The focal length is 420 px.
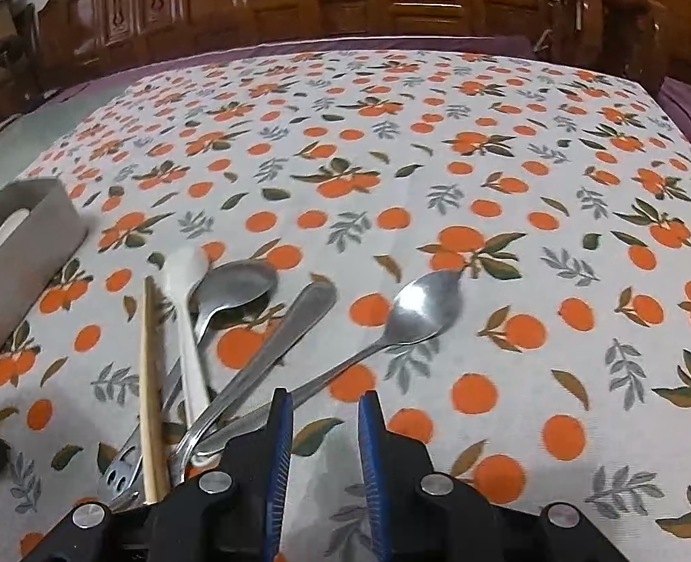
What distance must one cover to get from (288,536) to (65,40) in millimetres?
2119

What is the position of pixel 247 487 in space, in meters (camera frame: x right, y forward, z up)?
(-0.020, 0.076, -0.042)

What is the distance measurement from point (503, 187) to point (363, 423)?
0.224 metres

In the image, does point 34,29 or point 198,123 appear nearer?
point 198,123

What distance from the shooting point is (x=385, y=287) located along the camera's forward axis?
0.220m

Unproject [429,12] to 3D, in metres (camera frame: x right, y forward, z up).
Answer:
(0.246, 0.986, 0.763)

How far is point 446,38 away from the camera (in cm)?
94.6

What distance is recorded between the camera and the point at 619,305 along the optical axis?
193 millimetres

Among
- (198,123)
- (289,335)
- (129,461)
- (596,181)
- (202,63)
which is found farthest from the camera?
(202,63)

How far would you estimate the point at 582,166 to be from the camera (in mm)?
290

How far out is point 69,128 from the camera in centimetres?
54.4

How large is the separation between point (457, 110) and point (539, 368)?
0.284m

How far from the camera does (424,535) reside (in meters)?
0.066

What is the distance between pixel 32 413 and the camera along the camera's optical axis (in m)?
0.181

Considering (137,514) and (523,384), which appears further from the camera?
(523,384)

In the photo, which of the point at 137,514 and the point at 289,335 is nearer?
the point at 137,514

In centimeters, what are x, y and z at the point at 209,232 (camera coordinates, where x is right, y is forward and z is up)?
(-9.2, 27.2, 3.4)

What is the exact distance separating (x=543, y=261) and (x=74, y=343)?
0.286 m

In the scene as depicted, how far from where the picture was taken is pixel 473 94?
0.401m

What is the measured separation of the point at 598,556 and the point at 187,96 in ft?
2.025

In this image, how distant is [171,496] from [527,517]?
0.073 metres

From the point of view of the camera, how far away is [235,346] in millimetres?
203

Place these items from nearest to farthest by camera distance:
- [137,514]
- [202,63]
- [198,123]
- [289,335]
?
[137,514]
[289,335]
[198,123]
[202,63]
